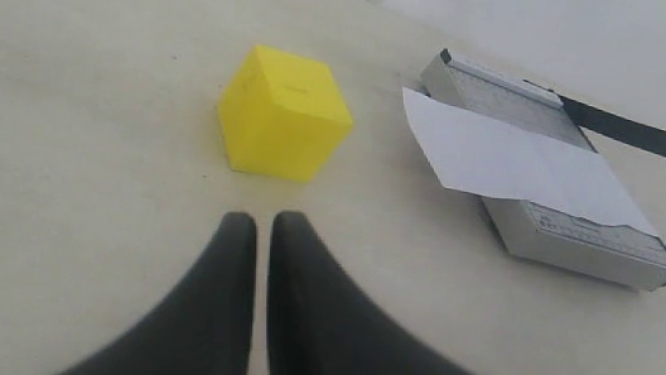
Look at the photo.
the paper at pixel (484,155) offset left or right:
19 cm to the right.
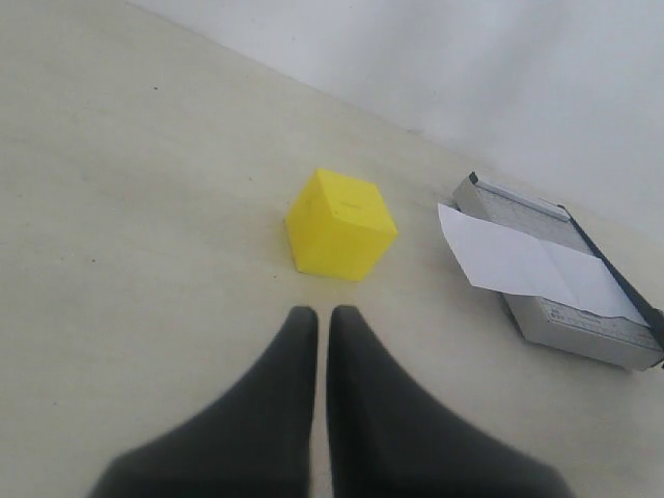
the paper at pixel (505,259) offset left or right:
19 cm to the right.
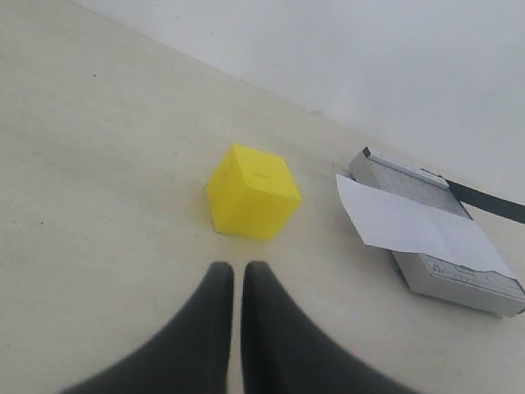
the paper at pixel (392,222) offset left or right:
18 cm to the right.
